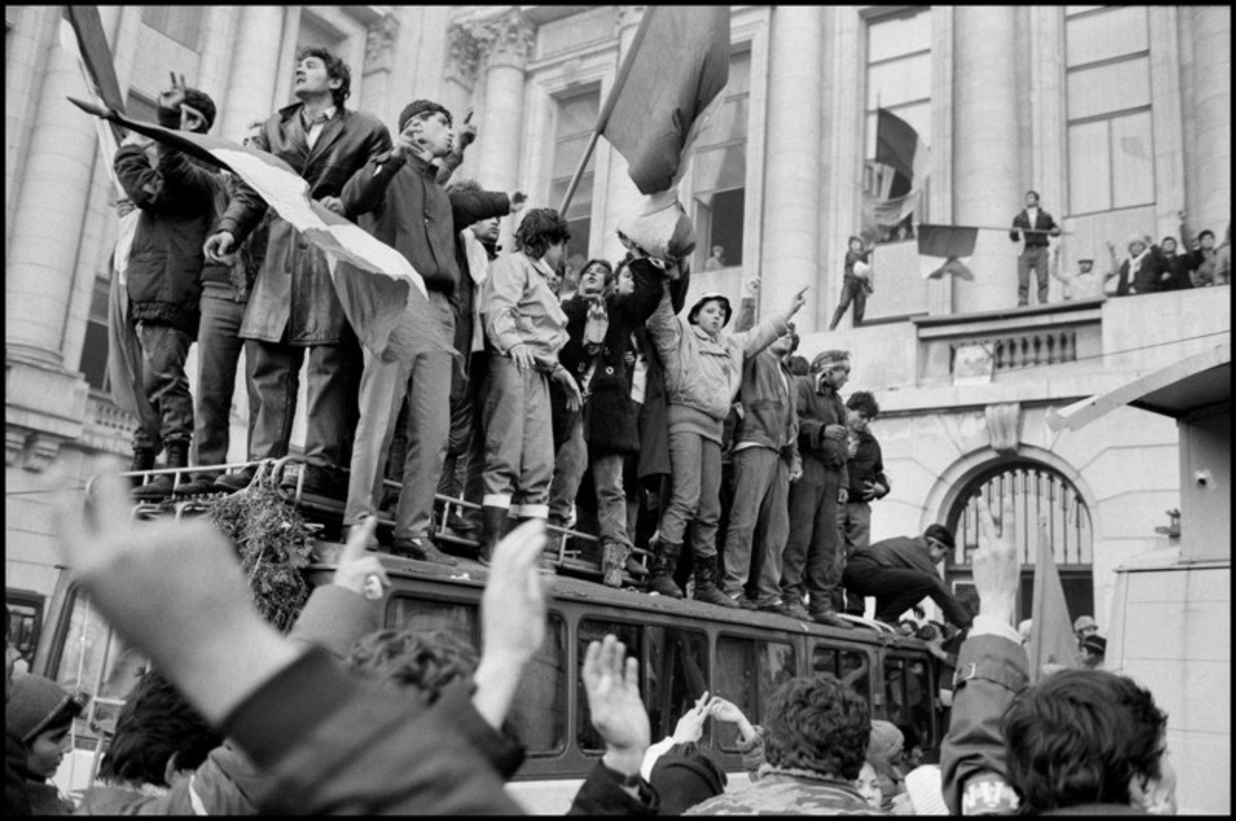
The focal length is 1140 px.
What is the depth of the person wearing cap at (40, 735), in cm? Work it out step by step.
Edges: (47, 678), (33, 815)
True size: about 38.7 cm
Size in the image = sqrt((47 - 33)^2 + (815 - 678)^2) = 138 px
Depth = focal length * true size / size in the image = 1140 * 38.7 / 138 = 319.7 cm
